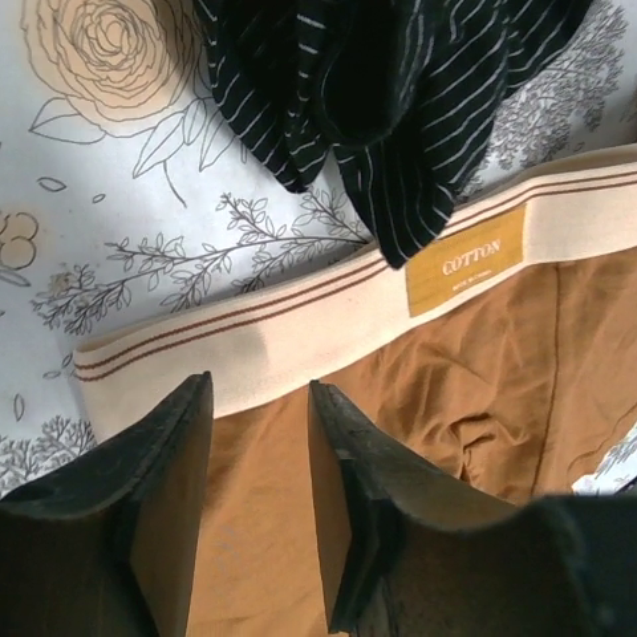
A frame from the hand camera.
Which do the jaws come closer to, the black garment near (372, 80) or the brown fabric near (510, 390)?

The black garment

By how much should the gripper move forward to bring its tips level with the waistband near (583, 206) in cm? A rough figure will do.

9 cm

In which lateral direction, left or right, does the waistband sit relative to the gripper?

Right

